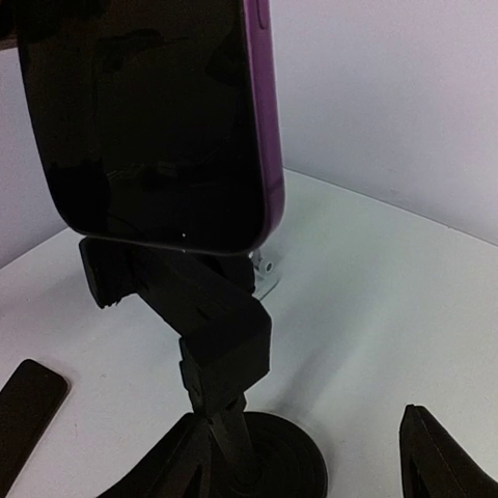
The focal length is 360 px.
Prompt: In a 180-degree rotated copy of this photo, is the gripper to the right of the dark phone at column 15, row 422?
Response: no

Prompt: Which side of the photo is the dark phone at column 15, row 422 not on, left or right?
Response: right

